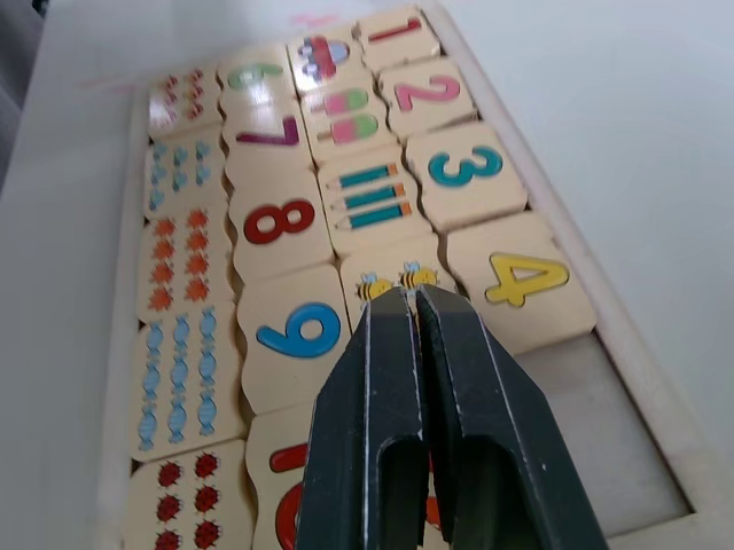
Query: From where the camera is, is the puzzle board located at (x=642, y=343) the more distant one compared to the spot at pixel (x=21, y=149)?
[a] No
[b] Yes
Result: [a]
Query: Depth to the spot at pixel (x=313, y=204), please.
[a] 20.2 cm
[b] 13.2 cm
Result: [b]
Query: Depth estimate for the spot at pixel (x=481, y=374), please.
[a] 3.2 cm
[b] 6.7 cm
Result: [b]
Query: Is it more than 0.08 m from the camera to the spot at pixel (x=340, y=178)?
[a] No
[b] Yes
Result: [b]
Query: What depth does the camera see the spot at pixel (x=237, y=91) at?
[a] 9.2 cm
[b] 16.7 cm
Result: [b]
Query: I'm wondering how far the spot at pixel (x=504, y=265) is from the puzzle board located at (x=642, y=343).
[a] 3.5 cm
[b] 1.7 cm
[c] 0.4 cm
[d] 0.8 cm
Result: [a]
